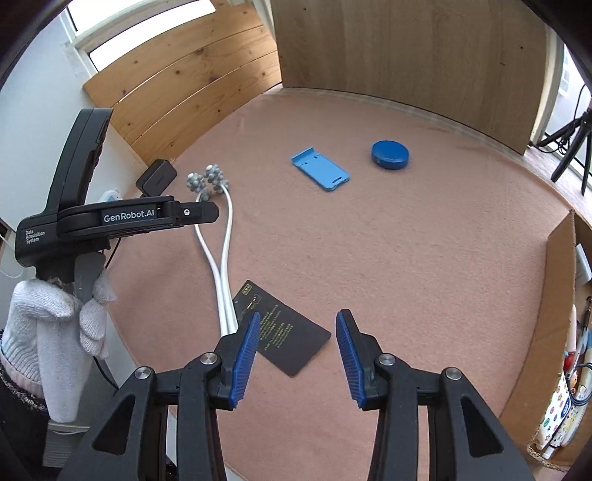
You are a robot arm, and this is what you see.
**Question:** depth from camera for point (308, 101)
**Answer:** The distance from the camera to point (308, 101) is 0.378m.

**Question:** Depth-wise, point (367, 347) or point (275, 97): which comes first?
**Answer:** Comparing point (367, 347) with point (275, 97), the nearer to the camera is point (367, 347).

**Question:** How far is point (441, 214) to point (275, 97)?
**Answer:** The estimated distance from point (275, 97) to point (441, 214) is 0.424m.

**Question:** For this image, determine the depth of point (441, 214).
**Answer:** Judging by eye, point (441, 214) is 0.208m from the camera.

